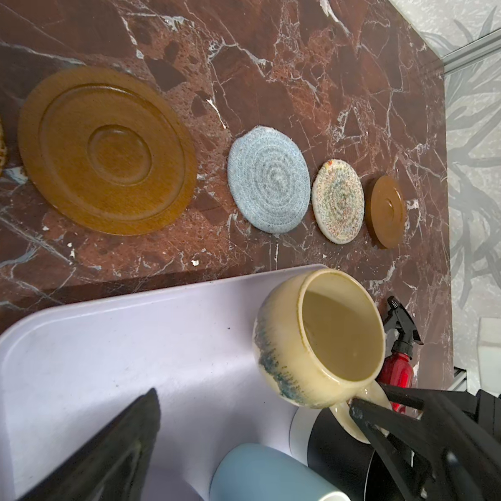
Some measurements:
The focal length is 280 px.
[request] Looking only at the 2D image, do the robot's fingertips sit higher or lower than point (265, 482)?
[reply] The robot's fingertips are higher in the 2D image.
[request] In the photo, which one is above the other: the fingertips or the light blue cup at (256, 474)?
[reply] In the photo, the fingertips are above the light blue cup at (256, 474).
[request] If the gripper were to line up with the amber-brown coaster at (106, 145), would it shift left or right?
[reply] Should be left.
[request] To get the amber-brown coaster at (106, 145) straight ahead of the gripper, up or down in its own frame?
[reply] Move up.
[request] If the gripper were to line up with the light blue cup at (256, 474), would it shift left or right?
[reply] Should be left.
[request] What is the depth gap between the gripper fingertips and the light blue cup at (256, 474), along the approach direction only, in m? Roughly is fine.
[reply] 0.07 metres along the approach axis.
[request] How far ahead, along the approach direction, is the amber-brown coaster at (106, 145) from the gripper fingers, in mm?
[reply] About 149 millimetres, forward only.
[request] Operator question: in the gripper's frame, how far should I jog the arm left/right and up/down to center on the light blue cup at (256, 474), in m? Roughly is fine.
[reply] It's 0.03 metres left and 0.16 metres down in the gripper's frame.
